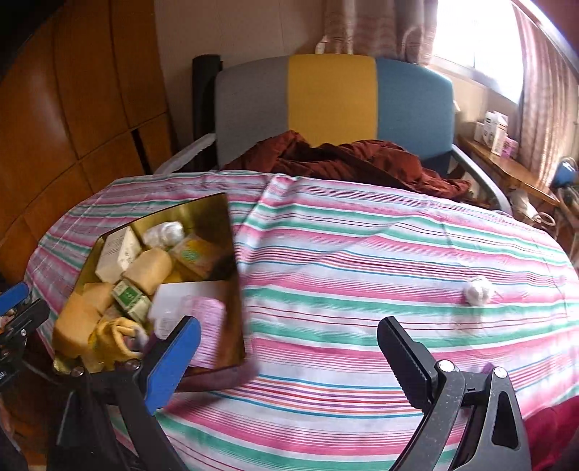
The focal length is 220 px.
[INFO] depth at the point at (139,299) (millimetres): 216
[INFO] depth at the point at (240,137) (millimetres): 920
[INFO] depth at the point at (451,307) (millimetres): 224
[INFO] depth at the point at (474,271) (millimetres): 258
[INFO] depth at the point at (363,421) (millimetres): 148
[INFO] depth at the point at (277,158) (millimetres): 581
